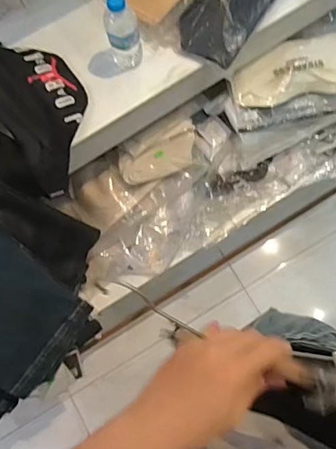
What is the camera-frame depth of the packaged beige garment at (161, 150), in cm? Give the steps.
Edges: (120, 173), (195, 140)
Real size parallel to the image plane ≈ 19.5 cm
Apparent size = √((195 - 120)² + (173 - 140)²) = 82 px
Focal length ≈ 460 px
Depth = focal length × real size / apparent size = 460 × 19.5 / 82 = 109.4 cm
